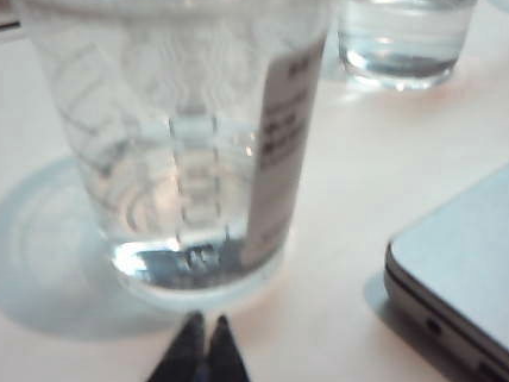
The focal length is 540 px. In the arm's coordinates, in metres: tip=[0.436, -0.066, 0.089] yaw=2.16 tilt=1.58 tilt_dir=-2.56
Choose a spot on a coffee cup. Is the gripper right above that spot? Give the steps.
Coffee cup: at (167, 83)
Where the gripper would land: below the picture
Offset right in the picture ≈ -0.010 m
Offset up in the picture ≈ 0.044 m
Picture right, in the arm's axes = (cos(yaw), sin(yaw)) = (cos(2.16), sin(2.16)) = (-0.556, 0.831)
Picture up, in the arm's axes = (-sin(yaw), cos(yaw)) = (-0.831, -0.556)
Move = offset right * picture right + offset up * picture up = -0.010 * (-0.556, 0.831) + 0.044 * (-0.831, -0.556) = (-0.031, -0.033) m
Target = tip + move = (0.436, -0.066) + (-0.031, -0.033) = (0.405, -0.099) m
Length of the move = sqrt((-0.031)^2 + (-0.033)^2) = 0.045 m
Lined up (within 0.02 m)? 0.045 >= 0.02, so no
